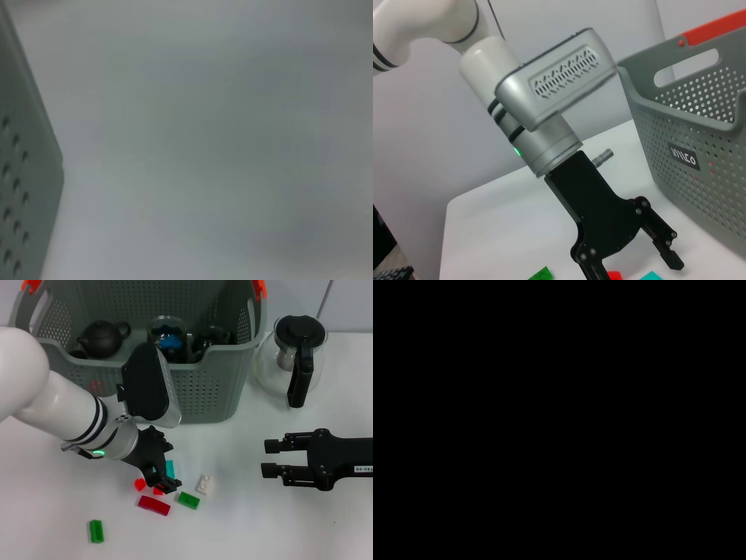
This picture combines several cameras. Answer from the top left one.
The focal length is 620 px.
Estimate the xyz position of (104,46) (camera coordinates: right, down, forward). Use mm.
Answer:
(-39, -45, 294)

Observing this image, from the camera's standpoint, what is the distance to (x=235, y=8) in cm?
30.2

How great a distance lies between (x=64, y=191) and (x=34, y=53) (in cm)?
7.7

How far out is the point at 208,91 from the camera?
0.910 ft

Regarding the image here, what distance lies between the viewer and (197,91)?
0.912ft

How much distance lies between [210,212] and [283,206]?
0.03 metres

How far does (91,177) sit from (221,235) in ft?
0.20

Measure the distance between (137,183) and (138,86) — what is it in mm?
50

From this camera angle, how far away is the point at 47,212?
0.735 feet

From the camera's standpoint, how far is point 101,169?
26.0 centimetres

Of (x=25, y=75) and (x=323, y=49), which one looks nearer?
(x=25, y=75)

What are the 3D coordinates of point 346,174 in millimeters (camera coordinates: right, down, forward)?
(63, 14, 253)

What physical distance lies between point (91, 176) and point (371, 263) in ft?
0.38

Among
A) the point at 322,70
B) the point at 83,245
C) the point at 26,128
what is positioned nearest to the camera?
the point at 26,128

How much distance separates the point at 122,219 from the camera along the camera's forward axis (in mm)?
247

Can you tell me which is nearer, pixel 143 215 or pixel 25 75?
pixel 25 75

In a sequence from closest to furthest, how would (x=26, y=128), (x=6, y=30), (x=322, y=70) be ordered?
(x=6, y=30) < (x=26, y=128) < (x=322, y=70)

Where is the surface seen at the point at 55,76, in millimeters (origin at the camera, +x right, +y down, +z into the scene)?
(-61, -29, 286)

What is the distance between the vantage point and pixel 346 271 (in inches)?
9.16

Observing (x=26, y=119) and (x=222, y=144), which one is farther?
(x=222, y=144)

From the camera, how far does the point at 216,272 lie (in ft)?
0.77

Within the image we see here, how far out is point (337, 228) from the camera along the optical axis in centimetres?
24.1
